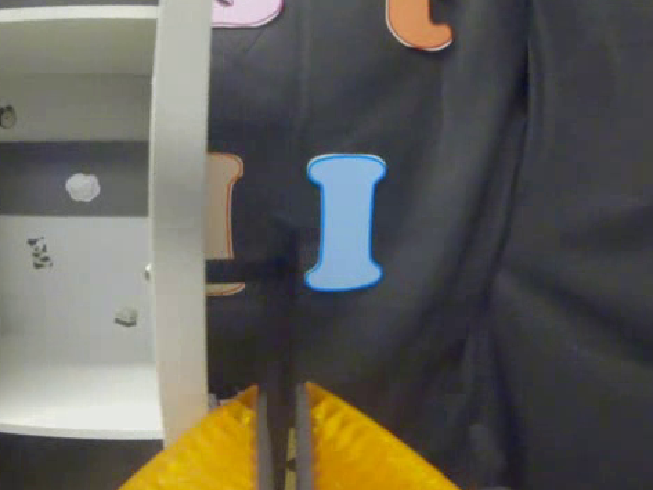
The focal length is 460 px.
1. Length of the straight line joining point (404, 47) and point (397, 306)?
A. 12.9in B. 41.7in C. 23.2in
C.
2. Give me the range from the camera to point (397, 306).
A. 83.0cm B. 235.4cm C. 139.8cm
A.
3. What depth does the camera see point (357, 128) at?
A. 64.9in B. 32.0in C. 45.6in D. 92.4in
B.
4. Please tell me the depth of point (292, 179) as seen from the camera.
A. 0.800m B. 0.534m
A.
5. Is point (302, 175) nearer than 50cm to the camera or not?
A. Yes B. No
B.
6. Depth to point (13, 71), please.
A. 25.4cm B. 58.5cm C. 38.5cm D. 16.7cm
C.
